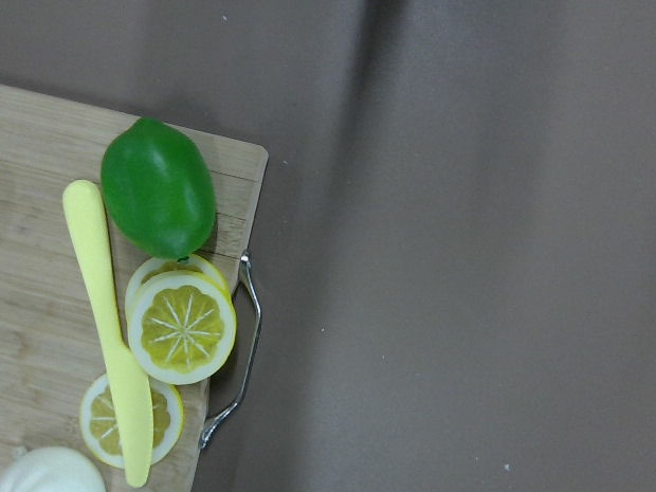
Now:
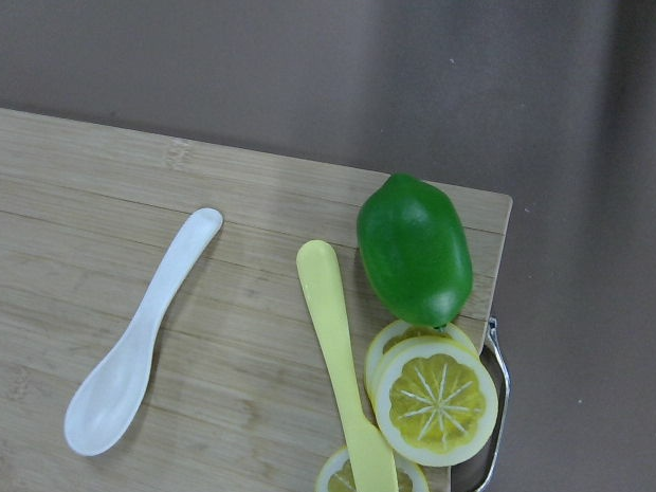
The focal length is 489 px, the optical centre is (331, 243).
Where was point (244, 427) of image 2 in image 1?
[15, 357]
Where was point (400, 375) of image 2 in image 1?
[151, 304]
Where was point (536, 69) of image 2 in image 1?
[298, 33]
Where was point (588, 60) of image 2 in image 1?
[343, 29]
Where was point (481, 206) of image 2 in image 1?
[237, 155]
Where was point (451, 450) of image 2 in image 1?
[193, 369]
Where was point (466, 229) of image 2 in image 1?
[218, 174]
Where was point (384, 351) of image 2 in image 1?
[141, 284]
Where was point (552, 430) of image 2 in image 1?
[298, 354]
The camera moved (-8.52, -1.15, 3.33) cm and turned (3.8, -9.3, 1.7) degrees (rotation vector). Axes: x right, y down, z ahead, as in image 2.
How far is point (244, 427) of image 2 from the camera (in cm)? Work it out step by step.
In image 1: (15, 357)
Lens distortion: small
With the camera's turn undone = (15, 357) rotated by (-3.8, 9.3, -1.7) degrees = (117, 388)
Shift in x = 117 - 244 = -127 px
Pixels from centre = 117 - 331 = -214 px
Depth = (focal length · move right - pixels from centre · move ahead) / shift = (489 · (-8.52) - (-214) · 3.33) / (-127) = (-4166.28 - (-712.62)) / (-127) = -3453.66 / (-127) = 27.2 cm
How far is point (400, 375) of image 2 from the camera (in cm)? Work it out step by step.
In image 1: (151, 304)
Lens distortion: small
With the camera's turn undone = (151, 304) rotated by (-3.8, 9.3, -1.7) degrees = (238, 338)
Shift in x = 238 - 400 = -162 px
Pixels from centre = 238 - 331 = -93 px
Depth = (focal length · move right - pixels from centre · move ahead) / shift = (489 · (-8.52) - (-93) · 3.33) / (-162) = (-4166.28 - (-309.69)) / (-162) = -3856.59 / (-162) = 23.8 cm
